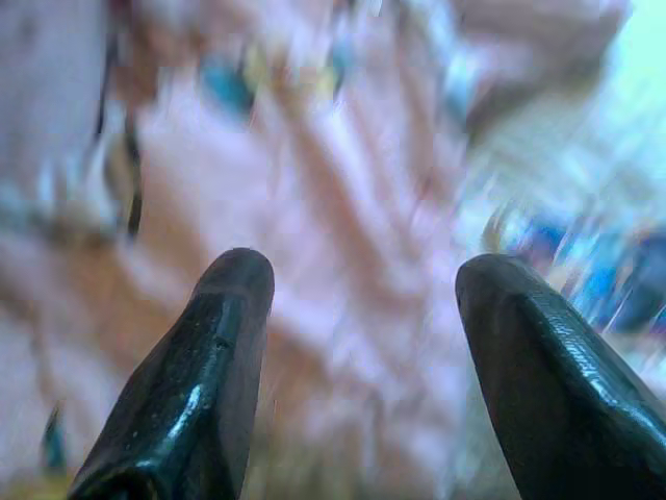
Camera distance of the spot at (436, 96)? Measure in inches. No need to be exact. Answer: 13
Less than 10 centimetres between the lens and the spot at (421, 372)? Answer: no
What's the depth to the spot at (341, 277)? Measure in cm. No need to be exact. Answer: 28
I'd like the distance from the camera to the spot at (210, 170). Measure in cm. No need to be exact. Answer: 28
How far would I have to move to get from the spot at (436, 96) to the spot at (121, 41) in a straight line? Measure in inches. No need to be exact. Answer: 12
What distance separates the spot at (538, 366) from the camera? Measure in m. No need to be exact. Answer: 0.06
